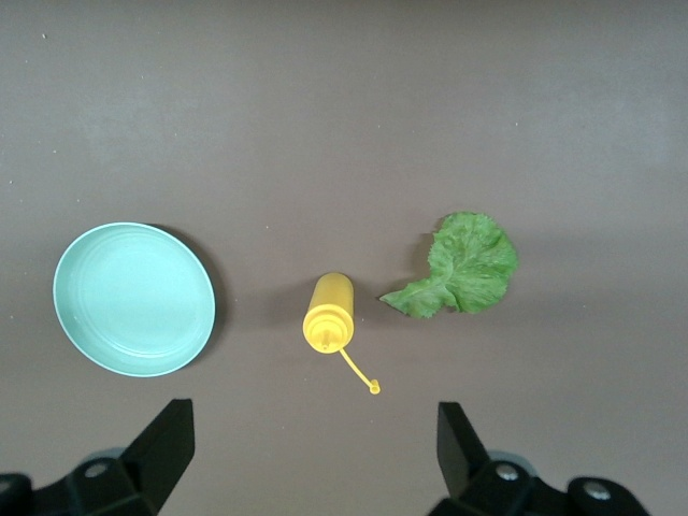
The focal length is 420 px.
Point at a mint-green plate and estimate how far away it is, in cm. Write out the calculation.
Pixel: (132, 292)
Edges: (75, 240), (193, 358)
Size in the image = sqrt((193 - 75)**2 + (358 - 240)**2) = 167 px
Physical size ~ 19.8 cm
Depth = focal length * physical size / size in the image = 420 * 19.8 / 167 = 49.8 cm
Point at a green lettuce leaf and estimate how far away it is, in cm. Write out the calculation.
Pixel: (471, 258)
Edges: (424, 317), (499, 227)
Size in the image = sqrt((499 - 424)**2 + (317 - 227)**2) = 117 px
Physical size ~ 14.1 cm
Depth = focal length * physical size / size in the image = 420 * 14.1 / 117 = 50.6 cm
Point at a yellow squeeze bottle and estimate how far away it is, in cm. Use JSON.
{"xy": [328, 321], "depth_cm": 37.4}
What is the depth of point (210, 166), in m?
0.490
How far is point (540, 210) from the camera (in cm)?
49.4
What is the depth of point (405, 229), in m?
0.503
